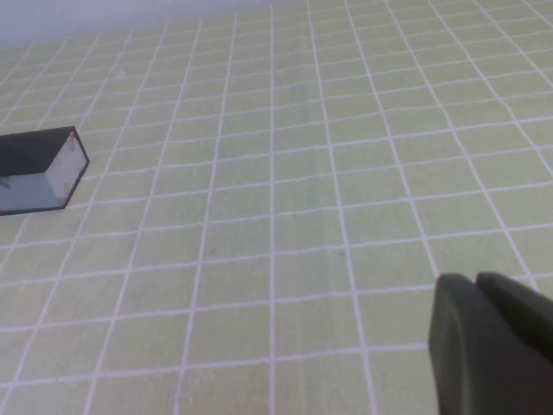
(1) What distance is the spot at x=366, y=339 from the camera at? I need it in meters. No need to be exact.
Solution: Approximately 0.27 meters.
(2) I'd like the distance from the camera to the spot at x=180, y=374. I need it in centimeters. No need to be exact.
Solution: Maybe 27 centimeters.
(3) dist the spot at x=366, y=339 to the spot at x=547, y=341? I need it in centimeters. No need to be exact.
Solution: About 18 centimeters apart.
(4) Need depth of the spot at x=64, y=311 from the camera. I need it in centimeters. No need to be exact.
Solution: Its depth is about 32 centimeters.
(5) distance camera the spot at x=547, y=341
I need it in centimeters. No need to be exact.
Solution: About 9 centimeters.
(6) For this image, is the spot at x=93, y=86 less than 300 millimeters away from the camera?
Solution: Nope
